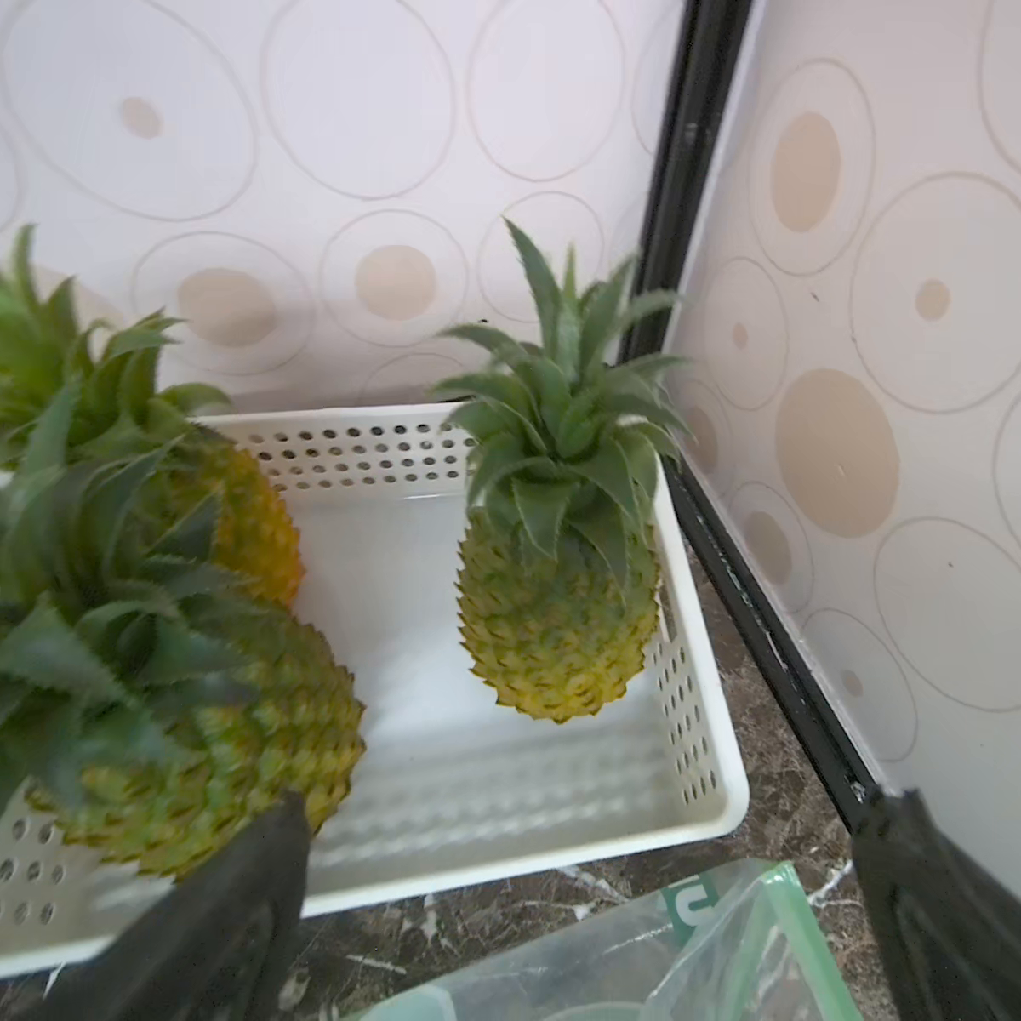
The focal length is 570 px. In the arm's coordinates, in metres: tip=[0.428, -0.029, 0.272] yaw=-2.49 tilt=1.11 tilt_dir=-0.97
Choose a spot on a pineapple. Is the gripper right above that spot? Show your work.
Pineapple: at (557, 610)
Where the gripper would land: (536, 926)
Offset right in the image ≈ -0.002 m
Offset up in the image ≈ 0.097 m
Image right, in the arm's axes = (cos(yaw), sin(yaw)) = (cos(-2.49), sin(-2.49)) = (-0.795, -0.606)
Image up, in the arm's axes = (-sin(yaw), cos(yaw)) = (0.606, -0.795)
Move = offset right · image right + offset up · image up = -0.002 · (-0.795, -0.606) + 0.097 · (0.606, -0.795) = (0.060, -0.076) m
Target = tip + move = (0.428, -0.029) + (0.060, -0.076) = (0.488, -0.105) m
Distance to move = √(0.060² + (-0.076)²) = 0.097 m
Lined up (within 0.02 m)? 0.097 ≥ 0.02, so no
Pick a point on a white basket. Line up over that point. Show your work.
White basket: at (370, 453)
Where the gripper would land: (536, 926)
Offset right in the image ≈ -0.128 m
Offset up in the image ≈ 0.244 m
Image right, in the arm's axes = (cos(yaw), sin(yaw)) = (cos(-2.49), sin(-2.49)) = (-0.795, -0.606)
Image up, in the arm's axes = (-sin(yaw), cos(yaw)) = (0.606, -0.795)
Move = offset right · image right + offset up · image up = -0.128 · (-0.795, -0.606) + 0.244 · (0.606, -0.795) = (0.250, -0.116) m
Target = tip + move = (0.428, -0.029) + (0.250, -0.116) = (0.678, -0.145) m
Distance to move = √(0.250² + (-0.116)²) = 0.276 m
Already lined up (within 0.02 m)? 0.276 ≥ 0.02, so no
